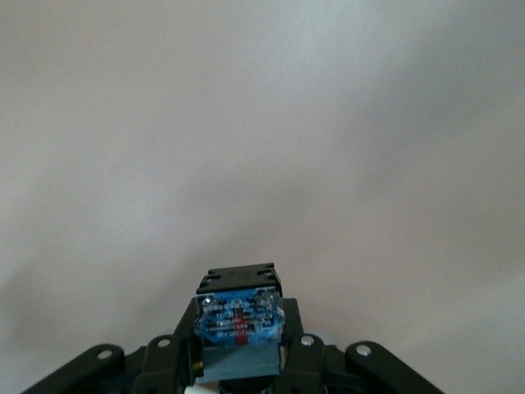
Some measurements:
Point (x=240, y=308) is 21.7cm above the tabletop.
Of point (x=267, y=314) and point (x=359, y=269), point (x=267, y=314) is higher.
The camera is 33.3cm above the tabletop.
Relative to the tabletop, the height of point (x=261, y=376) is 21.9cm.
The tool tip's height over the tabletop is 18.9cm.
